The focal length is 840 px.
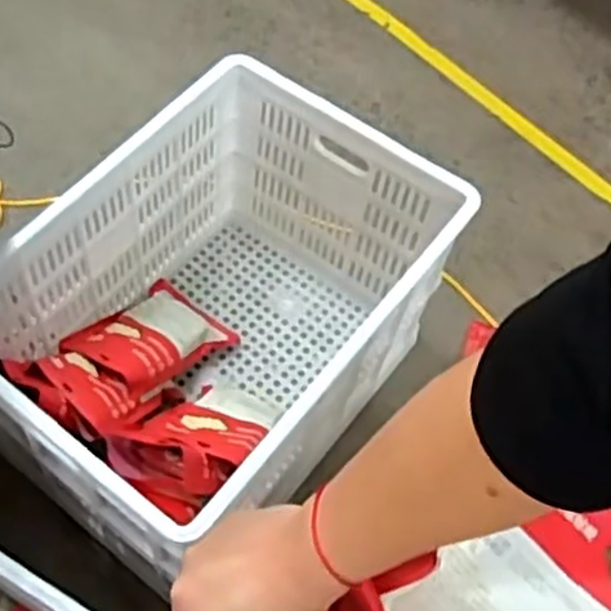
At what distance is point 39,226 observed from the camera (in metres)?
1.099

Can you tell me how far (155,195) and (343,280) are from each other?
15.24 inches

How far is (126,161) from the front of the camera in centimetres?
121.4

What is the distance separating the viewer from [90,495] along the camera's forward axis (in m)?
1.115

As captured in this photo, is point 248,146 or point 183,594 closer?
point 183,594

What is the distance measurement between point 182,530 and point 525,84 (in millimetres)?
1355

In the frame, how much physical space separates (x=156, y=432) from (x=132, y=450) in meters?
0.048

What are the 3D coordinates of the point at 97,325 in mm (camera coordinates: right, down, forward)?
(-345, 33, 1367)

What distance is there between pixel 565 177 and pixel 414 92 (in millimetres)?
355

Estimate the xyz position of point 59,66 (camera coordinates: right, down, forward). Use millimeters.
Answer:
(-535, -520, 1790)

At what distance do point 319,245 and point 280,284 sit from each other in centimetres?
9.9

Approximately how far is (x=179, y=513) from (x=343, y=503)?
0.763 meters

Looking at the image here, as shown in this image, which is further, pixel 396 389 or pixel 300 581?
pixel 396 389

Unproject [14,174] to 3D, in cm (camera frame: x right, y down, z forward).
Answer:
(-57.5, -25.9, 161.6)

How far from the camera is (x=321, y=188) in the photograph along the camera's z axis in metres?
1.422

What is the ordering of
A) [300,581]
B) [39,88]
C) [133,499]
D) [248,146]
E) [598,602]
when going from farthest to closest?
[39,88]
[248,146]
[133,499]
[598,602]
[300,581]

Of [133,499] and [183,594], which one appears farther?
[133,499]

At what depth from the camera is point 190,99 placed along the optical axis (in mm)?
1251

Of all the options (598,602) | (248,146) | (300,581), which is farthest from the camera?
(248,146)

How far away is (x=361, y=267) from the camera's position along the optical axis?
1494mm

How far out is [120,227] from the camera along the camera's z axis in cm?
130.3

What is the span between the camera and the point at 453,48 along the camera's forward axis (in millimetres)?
1937

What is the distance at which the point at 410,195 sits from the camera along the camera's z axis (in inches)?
51.07
